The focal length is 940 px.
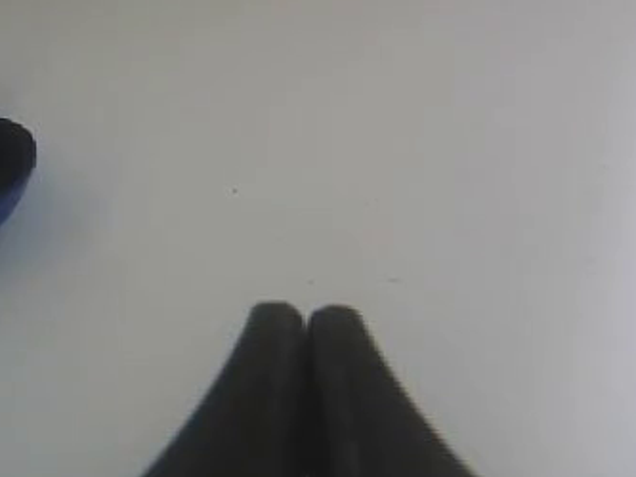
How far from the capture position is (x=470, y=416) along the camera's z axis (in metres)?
0.32

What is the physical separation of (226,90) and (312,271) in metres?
0.14

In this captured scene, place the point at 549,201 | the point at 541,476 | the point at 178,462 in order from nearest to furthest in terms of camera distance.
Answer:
the point at 178,462 < the point at 541,476 < the point at 549,201

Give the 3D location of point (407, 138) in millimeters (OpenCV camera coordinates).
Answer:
(42, -47, 442)

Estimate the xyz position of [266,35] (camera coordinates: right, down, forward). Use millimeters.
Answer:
(-28, -112, 509)

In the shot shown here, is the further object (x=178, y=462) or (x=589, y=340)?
(x=589, y=340)

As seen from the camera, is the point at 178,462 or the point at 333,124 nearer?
the point at 178,462

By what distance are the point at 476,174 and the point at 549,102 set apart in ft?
0.25

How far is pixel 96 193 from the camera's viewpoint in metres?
0.40

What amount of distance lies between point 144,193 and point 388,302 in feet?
0.39

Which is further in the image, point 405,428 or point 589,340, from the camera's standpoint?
point 589,340

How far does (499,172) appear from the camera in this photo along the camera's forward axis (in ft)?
1.39

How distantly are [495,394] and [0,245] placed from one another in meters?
0.20

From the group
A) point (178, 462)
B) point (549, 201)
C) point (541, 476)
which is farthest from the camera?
point (549, 201)

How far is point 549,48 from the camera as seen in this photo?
0.51m

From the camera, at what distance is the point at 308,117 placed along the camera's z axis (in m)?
0.45

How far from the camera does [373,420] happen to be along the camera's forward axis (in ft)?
0.30

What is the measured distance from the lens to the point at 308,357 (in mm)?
103

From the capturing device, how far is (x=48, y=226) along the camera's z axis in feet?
1.25

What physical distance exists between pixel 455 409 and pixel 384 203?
0.11 metres

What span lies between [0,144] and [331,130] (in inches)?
5.90

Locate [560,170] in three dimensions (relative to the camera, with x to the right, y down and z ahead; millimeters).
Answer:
(110, -31, 428)

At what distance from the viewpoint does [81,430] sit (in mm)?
309
